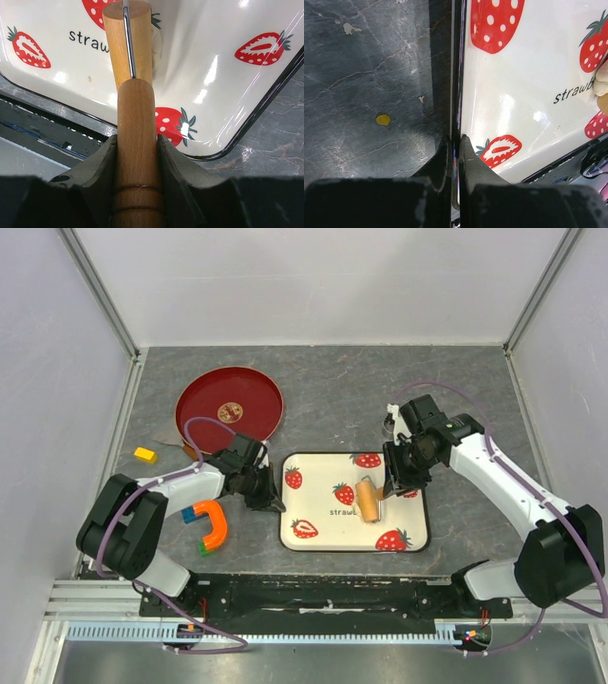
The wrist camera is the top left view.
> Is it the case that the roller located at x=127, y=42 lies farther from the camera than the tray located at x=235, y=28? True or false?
False.
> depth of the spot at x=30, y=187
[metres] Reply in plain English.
0.036 m, roughly.
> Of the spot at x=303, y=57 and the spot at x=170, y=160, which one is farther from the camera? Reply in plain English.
The spot at x=303, y=57 is the farther one.
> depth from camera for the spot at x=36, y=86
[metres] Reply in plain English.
0.305 m from the camera.
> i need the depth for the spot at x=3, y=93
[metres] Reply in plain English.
Roughly 0.346 m.
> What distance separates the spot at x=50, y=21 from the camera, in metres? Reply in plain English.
The spot at x=50, y=21 sits about 0.236 m away.
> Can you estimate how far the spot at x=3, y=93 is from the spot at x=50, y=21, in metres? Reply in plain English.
I'd say 0.194 m.
